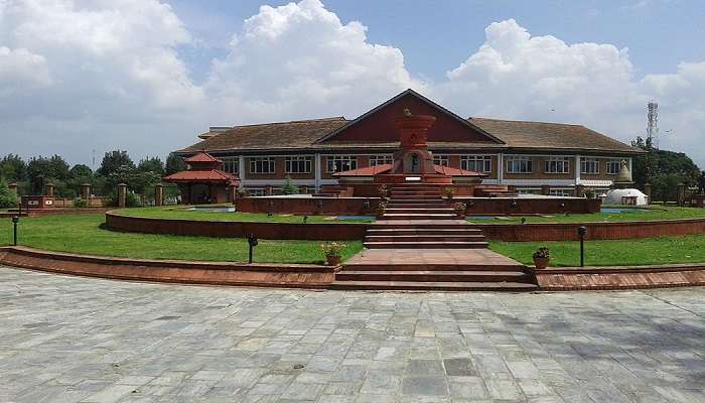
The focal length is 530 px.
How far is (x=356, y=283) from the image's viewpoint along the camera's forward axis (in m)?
12.2

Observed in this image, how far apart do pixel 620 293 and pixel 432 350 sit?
6.08m

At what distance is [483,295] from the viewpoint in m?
11.4

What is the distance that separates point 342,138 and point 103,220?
26.8 metres

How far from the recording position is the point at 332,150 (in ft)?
169

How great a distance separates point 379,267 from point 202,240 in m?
7.90

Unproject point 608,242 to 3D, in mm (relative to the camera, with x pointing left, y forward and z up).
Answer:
(-8329, 17328, -1325)

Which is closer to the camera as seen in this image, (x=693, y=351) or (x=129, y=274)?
(x=693, y=351)

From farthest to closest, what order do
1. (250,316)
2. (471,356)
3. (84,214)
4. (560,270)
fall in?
(84,214) > (560,270) > (250,316) > (471,356)

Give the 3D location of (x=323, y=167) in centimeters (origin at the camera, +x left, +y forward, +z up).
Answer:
(281, 5222, 330)

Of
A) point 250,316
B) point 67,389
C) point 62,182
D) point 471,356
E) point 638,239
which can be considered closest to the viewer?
point 67,389

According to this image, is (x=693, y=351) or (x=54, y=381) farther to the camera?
(x=693, y=351)

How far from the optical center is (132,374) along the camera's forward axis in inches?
254

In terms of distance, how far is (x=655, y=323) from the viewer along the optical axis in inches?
343

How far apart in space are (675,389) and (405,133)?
25482mm

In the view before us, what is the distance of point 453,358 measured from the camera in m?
6.97

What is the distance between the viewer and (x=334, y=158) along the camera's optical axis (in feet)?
170

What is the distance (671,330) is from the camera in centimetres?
825

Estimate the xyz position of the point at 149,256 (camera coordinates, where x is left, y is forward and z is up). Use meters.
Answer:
(5.59, 14.70, -1.51)

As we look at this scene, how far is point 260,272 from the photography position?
1265 cm

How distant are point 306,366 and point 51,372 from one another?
308 centimetres

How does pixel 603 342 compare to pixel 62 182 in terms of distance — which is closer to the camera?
pixel 603 342

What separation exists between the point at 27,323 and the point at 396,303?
21.1 feet
